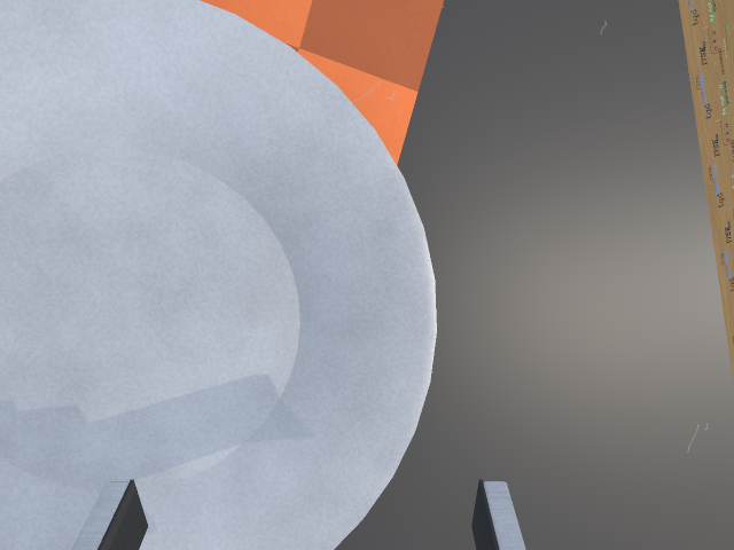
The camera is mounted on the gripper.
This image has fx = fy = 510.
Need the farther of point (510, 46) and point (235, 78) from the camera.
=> Point (510, 46).
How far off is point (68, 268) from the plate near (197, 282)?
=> ~2.9 centimeters.
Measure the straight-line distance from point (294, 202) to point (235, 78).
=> ~3.0 centimeters.
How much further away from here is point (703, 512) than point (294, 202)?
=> ~4.9 centimeters.
